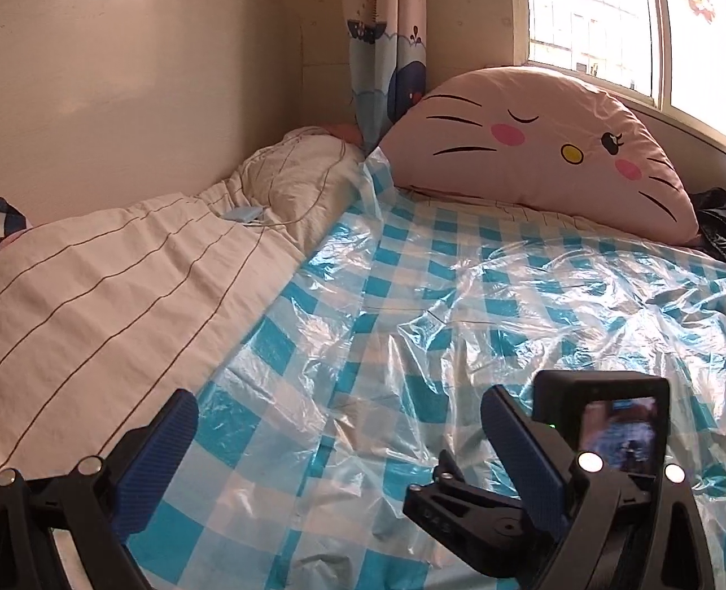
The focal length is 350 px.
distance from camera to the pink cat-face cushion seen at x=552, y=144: 80.0cm
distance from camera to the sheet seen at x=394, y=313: 49.4cm
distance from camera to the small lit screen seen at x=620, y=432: 11.7cm
